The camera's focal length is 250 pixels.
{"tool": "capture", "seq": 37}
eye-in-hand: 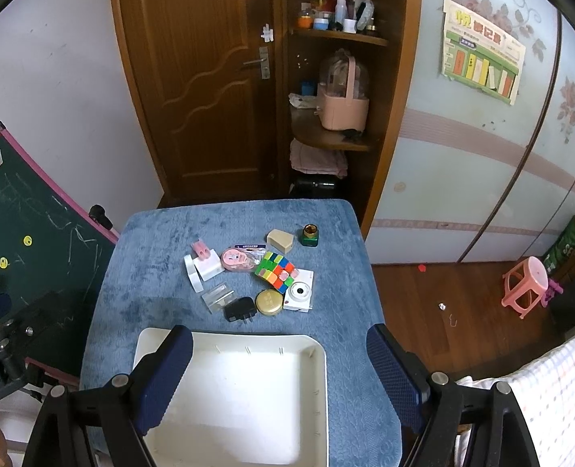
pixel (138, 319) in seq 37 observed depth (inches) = 18
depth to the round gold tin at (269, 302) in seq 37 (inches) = 18
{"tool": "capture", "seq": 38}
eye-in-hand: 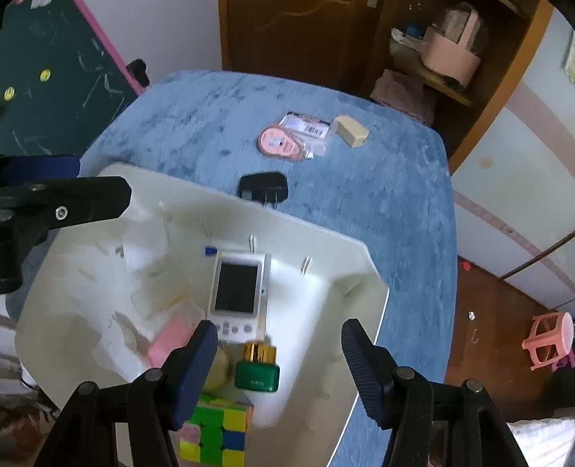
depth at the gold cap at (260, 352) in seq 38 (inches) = 8
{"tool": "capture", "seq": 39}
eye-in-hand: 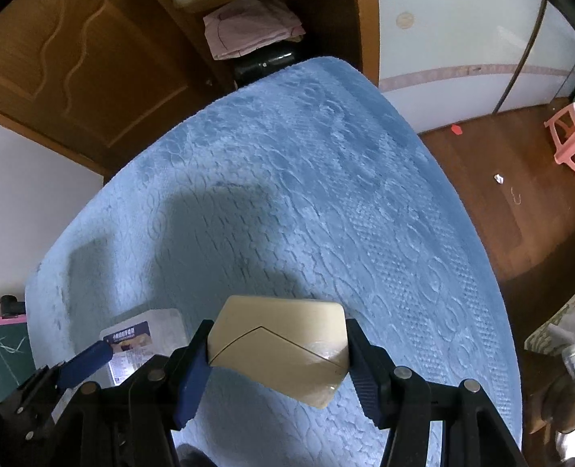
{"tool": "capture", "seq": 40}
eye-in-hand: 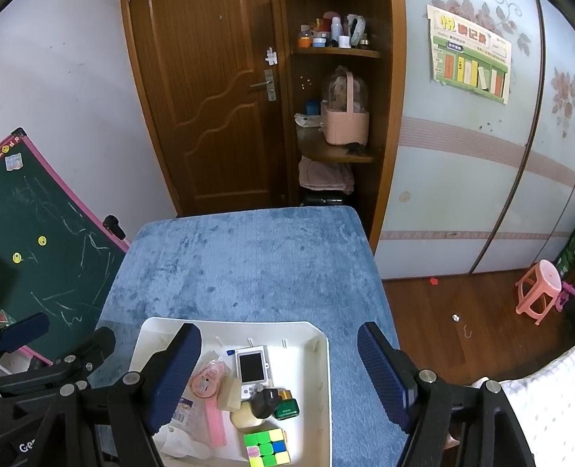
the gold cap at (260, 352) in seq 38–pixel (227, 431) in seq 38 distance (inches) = 3
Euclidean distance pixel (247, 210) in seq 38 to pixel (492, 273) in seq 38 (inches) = 58
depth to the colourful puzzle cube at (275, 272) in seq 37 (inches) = 18
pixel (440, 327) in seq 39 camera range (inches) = 5
